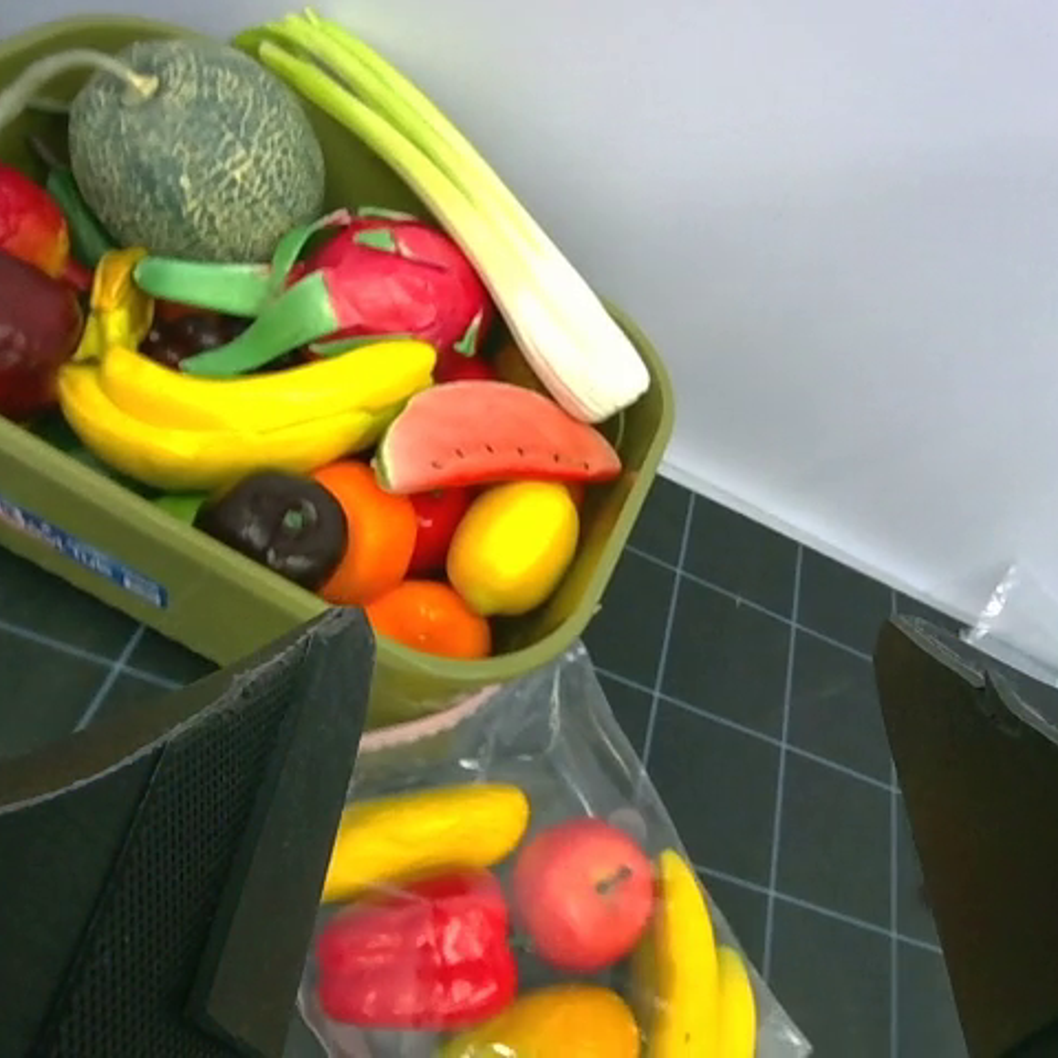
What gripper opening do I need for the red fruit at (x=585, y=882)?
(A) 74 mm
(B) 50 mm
A
